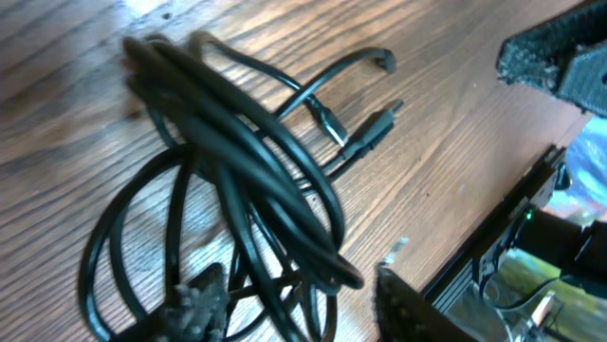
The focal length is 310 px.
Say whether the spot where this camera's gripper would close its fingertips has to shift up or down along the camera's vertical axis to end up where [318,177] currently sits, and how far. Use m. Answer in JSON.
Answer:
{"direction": "up", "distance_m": 0.032}

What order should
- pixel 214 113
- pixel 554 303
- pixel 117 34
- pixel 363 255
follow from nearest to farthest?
pixel 214 113 → pixel 117 34 → pixel 363 255 → pixel 554 303

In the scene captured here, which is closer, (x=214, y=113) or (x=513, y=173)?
(x=214, y=113)

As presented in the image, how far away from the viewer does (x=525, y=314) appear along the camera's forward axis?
1186mm

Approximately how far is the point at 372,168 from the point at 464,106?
121mm

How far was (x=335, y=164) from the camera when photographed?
21.0 centimetres

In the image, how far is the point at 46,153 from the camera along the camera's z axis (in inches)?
4.57

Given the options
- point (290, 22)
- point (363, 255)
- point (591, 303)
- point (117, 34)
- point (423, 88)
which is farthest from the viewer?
point (591, 303)

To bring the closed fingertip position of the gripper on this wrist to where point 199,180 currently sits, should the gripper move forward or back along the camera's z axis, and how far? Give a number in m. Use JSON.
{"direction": "forward", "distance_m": 0.061}

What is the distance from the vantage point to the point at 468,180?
0.346m

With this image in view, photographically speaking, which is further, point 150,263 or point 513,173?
point 513,173

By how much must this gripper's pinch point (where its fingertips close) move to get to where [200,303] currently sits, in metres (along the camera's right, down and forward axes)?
(-0.023, -0.003, -0.024)

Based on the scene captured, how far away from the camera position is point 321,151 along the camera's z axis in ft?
0.652

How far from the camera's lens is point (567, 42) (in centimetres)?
14.9

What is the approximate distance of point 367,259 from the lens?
0.925 feet

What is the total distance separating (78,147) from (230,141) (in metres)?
0.092

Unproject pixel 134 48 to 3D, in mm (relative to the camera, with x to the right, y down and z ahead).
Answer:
(-39, -28, 70)

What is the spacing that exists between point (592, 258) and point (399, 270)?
0.219 m

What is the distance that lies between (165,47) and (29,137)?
8.2 cm

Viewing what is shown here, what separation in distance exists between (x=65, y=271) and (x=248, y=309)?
0.114 m

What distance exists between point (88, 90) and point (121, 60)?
0.056ft

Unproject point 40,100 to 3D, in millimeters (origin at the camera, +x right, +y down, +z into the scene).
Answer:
(-95, -26, 109)

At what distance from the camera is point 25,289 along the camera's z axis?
128 mm

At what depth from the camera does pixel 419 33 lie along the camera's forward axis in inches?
8.34

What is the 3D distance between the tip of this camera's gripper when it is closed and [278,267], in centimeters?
12.2

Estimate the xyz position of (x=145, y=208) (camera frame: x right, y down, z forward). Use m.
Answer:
(-0.075, 0.017, 0.145)
